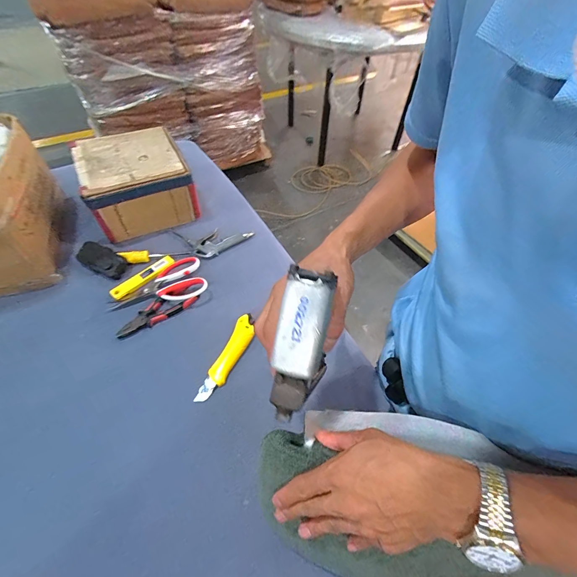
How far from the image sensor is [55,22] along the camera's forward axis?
1300 millimetres

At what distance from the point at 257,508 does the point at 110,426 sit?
252 millimetres

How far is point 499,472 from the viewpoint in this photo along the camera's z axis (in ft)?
0.732

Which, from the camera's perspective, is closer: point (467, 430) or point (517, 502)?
point (517, 502)

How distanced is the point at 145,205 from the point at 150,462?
0.500m

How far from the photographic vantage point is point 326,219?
6.180ft

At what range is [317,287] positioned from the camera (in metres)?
0.257

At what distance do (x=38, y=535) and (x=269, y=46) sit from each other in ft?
7.064

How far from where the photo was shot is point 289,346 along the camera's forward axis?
262 millimetres

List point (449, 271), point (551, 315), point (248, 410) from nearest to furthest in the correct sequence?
point (551, 315)
point (449, 271)
point (248, 410)

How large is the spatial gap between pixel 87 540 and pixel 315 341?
16.11 inches

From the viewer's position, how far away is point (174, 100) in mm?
1575

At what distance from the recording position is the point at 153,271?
2.129 feet

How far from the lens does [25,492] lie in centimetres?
41.6

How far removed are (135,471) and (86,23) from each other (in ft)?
5.375

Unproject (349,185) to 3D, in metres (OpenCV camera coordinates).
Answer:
(0.410, -0.688, 2.094)

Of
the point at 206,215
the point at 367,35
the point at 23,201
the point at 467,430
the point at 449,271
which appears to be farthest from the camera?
the point at 367,35

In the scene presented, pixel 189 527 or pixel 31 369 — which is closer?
pixel 189 527

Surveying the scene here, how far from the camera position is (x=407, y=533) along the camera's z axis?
240 mm

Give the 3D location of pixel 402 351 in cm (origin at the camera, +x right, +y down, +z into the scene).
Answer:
(14.7, 8.1, 40.1)

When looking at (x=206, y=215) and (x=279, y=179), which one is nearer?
(x=206, y=215)

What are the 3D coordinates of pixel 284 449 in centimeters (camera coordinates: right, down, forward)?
(-0.4, 15.9, 30.8)

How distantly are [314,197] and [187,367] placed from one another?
1671 millimetres
